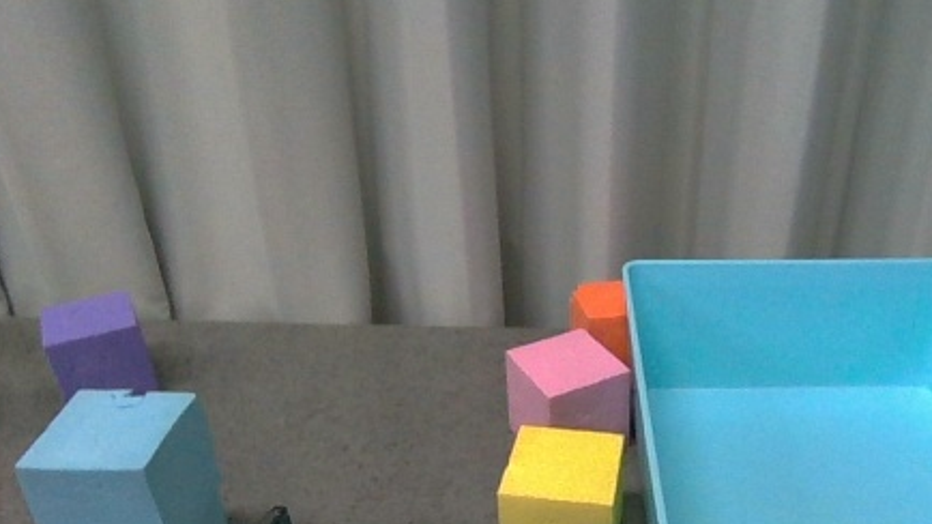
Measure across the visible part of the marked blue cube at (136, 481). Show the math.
Actual span ≈ 9.2 cm
Edges: (20, 481), (220, 481)
Span in the image = 220 - 20 = 200 px
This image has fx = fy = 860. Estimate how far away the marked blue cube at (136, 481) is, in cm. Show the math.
Depth = focal length · actual span / span in the image = 860 · 9.2 / 200 = 39.6 cm
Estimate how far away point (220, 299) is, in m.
0.734
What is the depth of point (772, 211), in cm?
66.9
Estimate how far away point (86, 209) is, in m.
0.672
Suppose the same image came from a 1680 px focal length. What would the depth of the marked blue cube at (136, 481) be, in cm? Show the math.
Depth = focal length · actual span / span in the image = 1680 · 9.2 / 200 = 77.3 cm
